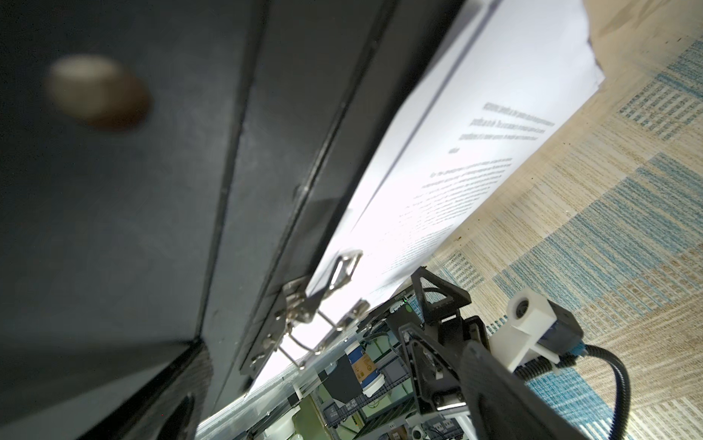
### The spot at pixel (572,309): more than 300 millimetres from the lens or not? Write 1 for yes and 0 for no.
1

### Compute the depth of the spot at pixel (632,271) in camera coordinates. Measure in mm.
522

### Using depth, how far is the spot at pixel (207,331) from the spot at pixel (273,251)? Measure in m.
0.037

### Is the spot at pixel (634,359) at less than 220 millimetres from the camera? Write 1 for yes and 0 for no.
0

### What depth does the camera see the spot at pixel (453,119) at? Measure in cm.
7.8

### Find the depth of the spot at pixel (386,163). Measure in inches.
3.0

